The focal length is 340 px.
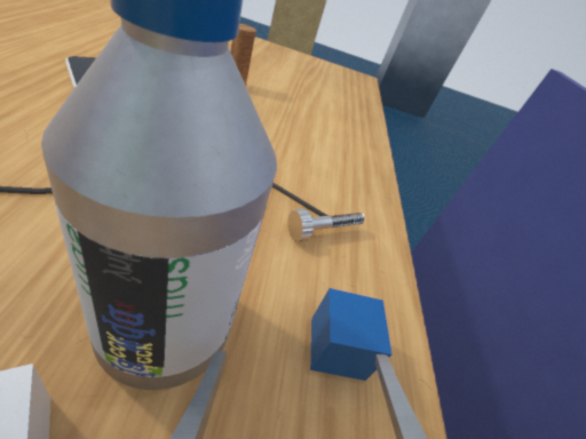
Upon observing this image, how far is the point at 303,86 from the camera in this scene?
0.489m

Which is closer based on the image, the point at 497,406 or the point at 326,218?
the point at 326,218

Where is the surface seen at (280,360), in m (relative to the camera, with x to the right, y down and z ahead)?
(-0.007, 0.077, 0.184)

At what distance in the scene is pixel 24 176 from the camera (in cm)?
22.8

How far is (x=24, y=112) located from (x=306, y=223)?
249 millimetres

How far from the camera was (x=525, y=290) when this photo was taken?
0.500 m

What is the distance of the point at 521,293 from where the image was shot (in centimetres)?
50.7

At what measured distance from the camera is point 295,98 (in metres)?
0.448

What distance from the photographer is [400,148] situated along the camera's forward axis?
2.631 m

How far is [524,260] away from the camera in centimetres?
51.9

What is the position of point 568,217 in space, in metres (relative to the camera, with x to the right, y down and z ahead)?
(0.380, -0.002, 0.466)

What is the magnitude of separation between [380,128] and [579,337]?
0.350 meters

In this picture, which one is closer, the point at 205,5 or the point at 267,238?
the point at 205,5

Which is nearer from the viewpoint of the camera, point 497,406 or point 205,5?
point 205,5

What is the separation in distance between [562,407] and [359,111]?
17.51 inches

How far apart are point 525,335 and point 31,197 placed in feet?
1.935

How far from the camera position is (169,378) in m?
0.152
